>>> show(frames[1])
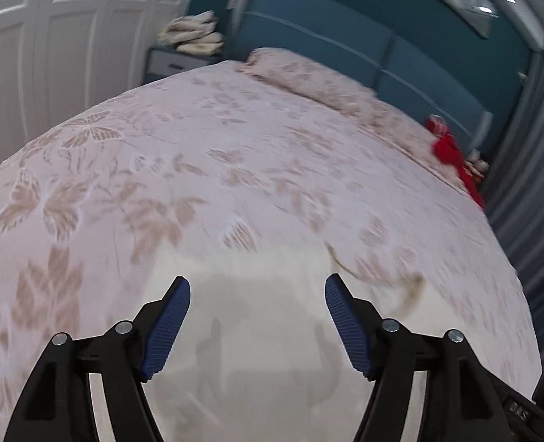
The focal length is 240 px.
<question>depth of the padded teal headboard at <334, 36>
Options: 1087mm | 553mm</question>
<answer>1087mm</answer>
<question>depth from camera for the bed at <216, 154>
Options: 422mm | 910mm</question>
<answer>422mm</answer>
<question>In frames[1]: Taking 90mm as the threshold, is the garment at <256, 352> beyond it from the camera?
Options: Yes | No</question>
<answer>Yes</answer>
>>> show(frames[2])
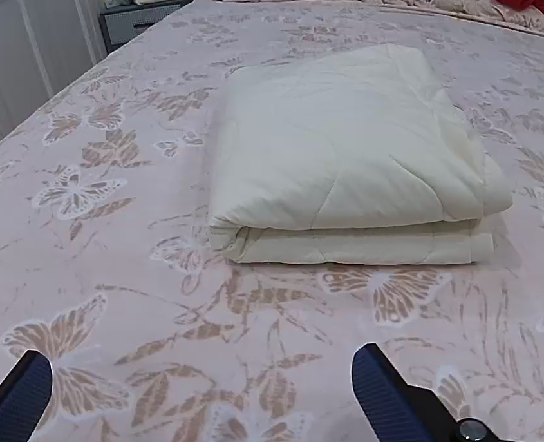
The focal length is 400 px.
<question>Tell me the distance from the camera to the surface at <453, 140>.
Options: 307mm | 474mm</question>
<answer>307mm</answer>
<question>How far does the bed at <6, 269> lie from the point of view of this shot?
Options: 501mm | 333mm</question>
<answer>333mm</answer>
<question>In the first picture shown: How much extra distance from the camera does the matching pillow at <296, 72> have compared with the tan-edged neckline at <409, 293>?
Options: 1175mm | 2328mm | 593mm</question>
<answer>593mm</answer>
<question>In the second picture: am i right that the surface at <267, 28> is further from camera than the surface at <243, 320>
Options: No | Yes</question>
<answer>Yes</answer>
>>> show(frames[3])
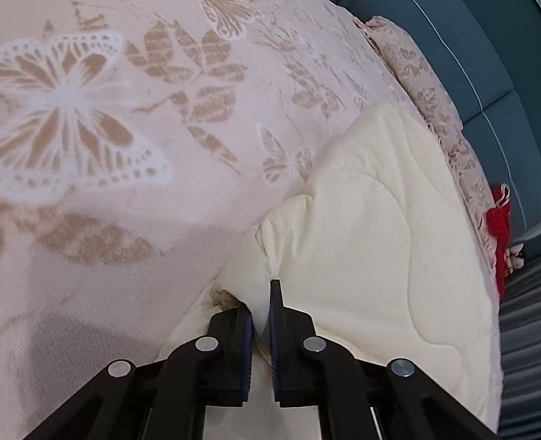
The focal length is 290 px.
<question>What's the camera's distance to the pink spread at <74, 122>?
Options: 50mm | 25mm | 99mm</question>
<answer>99mm</answer>
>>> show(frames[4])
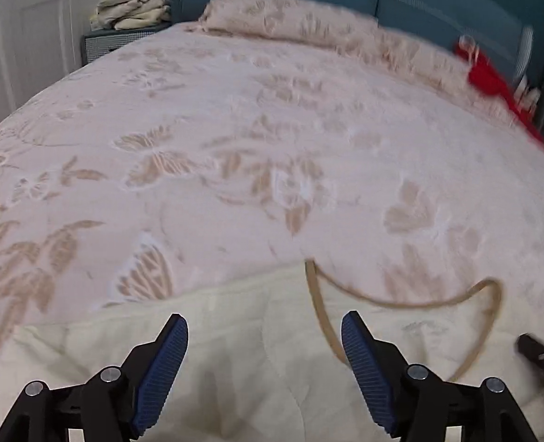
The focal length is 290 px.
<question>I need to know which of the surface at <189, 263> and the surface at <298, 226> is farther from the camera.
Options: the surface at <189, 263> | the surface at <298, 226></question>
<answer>the surface at <298, 226></answer>
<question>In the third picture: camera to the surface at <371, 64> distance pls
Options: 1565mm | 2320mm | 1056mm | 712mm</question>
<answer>712mm</answer>
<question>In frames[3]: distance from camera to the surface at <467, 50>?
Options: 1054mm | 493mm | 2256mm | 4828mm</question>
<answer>1054mm</answer>
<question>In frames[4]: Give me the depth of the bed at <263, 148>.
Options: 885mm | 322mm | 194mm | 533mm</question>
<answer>322mm</answer>
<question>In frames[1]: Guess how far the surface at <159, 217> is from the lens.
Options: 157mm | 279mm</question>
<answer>279mm</answer>
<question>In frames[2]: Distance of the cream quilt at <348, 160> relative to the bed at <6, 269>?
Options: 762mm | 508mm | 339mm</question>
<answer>339mm</answer>
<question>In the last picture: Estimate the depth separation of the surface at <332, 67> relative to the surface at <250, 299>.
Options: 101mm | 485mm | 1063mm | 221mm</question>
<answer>485mm</answer>
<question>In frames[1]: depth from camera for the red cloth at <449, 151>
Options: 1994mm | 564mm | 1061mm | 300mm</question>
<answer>1061mm</answer>
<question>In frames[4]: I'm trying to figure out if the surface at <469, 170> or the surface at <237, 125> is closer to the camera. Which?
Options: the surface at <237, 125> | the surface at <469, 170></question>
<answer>the surface at <237, 125></answer>
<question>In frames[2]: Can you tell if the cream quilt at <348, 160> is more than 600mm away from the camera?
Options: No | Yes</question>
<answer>No</answer>
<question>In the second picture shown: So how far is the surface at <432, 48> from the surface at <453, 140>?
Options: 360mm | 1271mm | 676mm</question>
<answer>676mm</answer>
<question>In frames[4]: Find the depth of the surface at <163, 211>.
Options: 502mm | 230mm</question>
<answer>230mm</answer>
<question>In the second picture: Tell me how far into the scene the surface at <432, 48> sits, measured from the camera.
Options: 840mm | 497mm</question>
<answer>840mm</answer>
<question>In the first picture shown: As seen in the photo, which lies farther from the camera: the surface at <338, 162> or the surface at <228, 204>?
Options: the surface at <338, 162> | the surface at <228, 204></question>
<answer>the surface at <338, 162></answer>
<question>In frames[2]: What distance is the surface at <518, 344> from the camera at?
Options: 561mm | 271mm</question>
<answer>271mm</answer>
